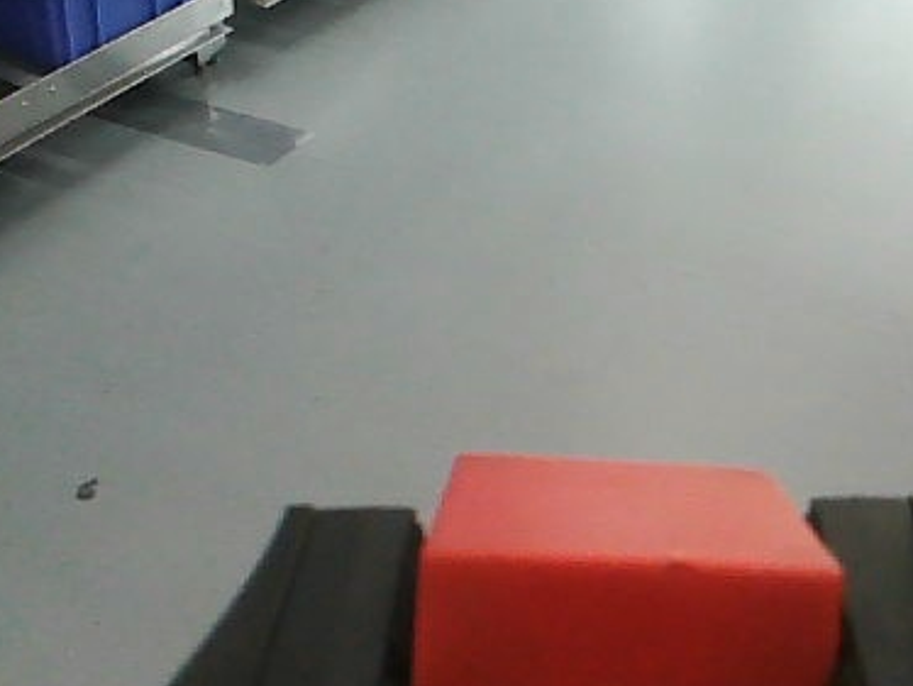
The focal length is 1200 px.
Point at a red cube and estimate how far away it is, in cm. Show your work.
Pixel: (633, 618)
Edge pixels: (416, 668), (833, 668)
Size in the image = 833 - 416 = 417 px
Physical size ≈ 3.4 cm
Distance from the camera = focal length * physical size / size in the image = 1200 * 3.4 / 417 = 9.8 cm
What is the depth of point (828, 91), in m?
2.349
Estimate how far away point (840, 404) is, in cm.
159.8
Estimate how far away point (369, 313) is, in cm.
178.4
